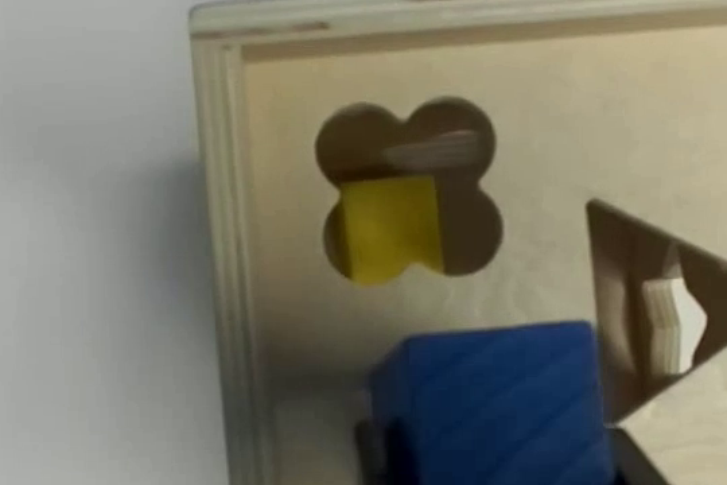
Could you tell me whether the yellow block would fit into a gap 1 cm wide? no
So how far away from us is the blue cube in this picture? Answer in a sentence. It's 15.2 cm away.
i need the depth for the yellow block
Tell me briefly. Somewhere near 21.0 cm.
